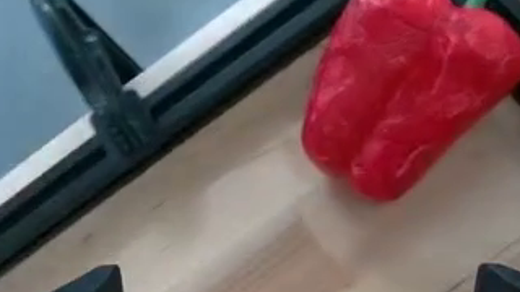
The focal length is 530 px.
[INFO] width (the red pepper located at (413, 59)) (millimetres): 74
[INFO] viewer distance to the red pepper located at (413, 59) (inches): 7
